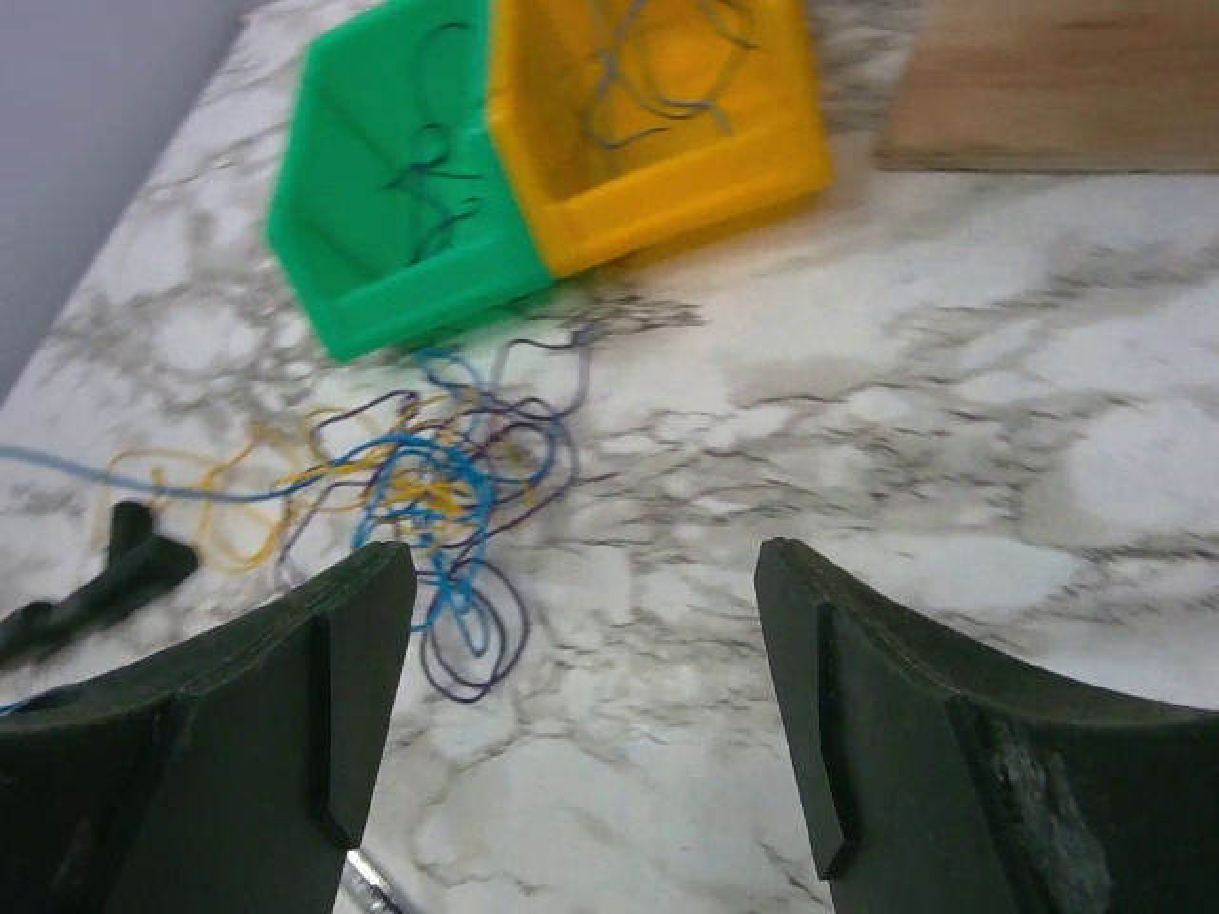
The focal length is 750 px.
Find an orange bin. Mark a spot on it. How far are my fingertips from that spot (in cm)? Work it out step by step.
Where the fingertips would meet: at (583, 560), depth: about 14.9 cm
Orange bin: at (650, 122), depth: about 37.0 cm
Forward = object depth - fingertip depth = 37.0 - 14.9 = 22.1 cm
Right of the fingertips: about 2.4 cm
Down from the fingertips: about -18.8 cm
Distance = sqrt(forward^2 + right^2 + down^2) = sqrt(22.1^2 + 2.4^2 + (-18.8)^2) = 29.1 cm
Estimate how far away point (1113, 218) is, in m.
0.254
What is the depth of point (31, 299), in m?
0.616
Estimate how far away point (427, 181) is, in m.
0.431
